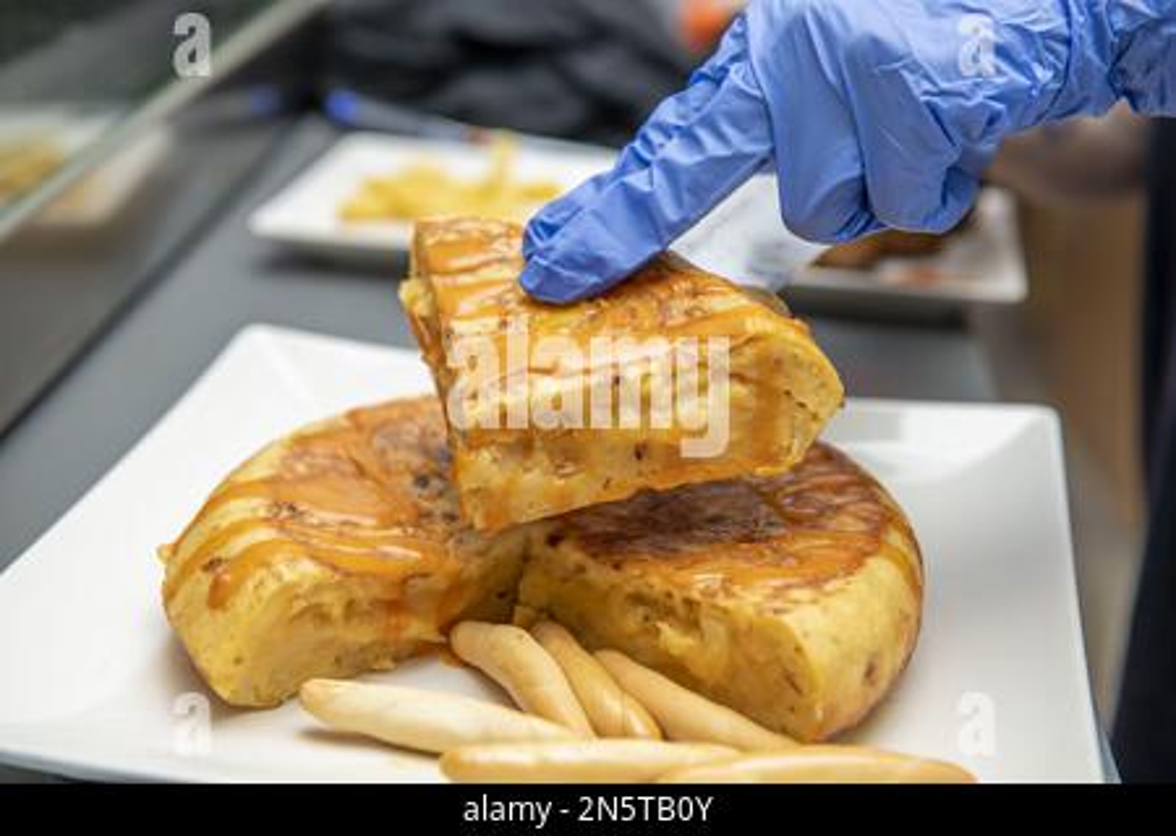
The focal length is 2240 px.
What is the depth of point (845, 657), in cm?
54.8
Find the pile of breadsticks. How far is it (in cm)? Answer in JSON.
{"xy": [589, 722], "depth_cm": 55.1}
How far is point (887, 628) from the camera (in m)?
0.562
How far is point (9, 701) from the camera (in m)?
0.540
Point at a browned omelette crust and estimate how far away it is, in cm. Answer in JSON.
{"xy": [602, 570], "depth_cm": 58.2}
